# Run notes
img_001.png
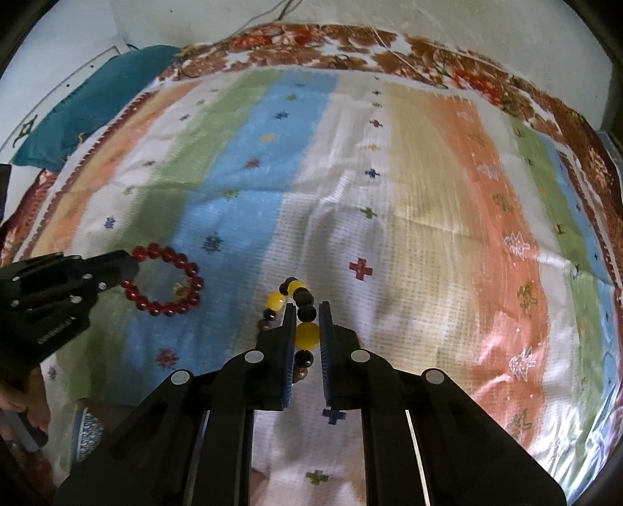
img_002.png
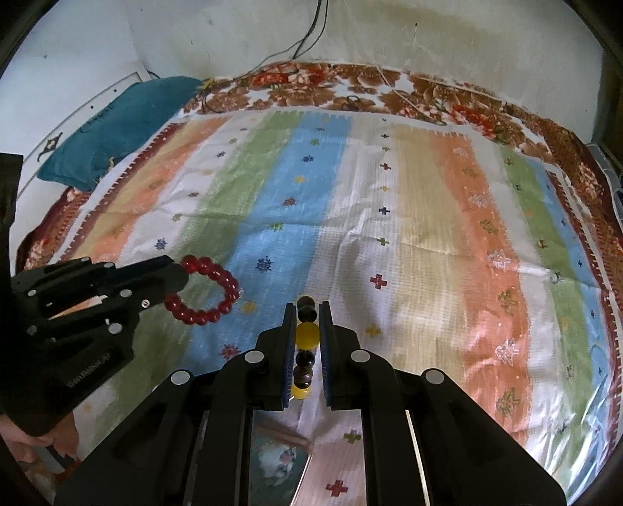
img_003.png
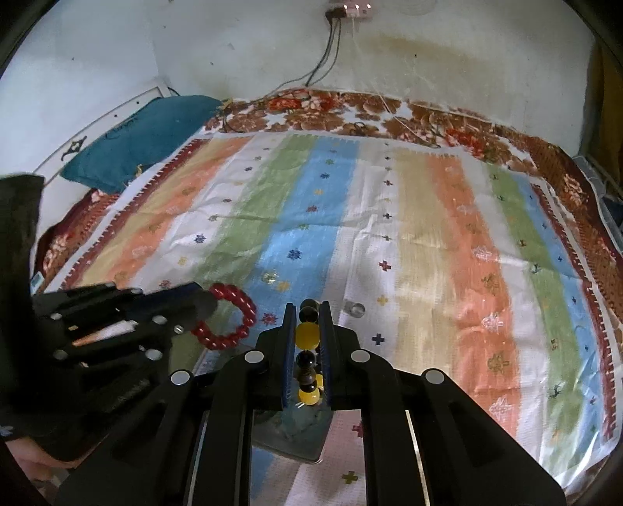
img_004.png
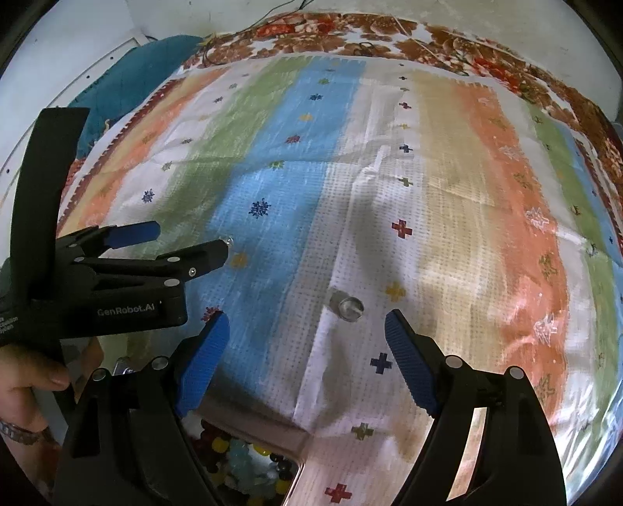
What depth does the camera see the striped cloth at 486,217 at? approx. 200 millimetres
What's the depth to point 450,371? approx. 68 millimetres
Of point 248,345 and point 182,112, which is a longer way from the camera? point 182,112
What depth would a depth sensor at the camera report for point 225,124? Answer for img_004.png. approx. 325 millimetres
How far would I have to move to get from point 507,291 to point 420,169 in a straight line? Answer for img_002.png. approx. 262 millimetres
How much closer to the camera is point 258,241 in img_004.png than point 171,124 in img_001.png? 117 millimetres
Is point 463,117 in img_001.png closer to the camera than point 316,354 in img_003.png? no
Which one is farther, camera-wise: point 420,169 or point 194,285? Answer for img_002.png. point 420,169
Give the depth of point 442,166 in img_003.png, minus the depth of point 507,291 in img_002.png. 309 millimetres
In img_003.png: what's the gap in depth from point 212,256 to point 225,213 approx. 76 millimetres
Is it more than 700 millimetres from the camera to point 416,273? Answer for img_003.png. no
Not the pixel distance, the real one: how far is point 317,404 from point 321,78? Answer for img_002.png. approx. 880 millimetres
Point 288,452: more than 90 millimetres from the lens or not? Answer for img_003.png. yes
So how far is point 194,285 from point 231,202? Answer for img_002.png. approx. 154 millimetres
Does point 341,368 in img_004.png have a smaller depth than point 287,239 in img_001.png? yes
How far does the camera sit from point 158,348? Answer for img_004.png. approx. 181 millimetres
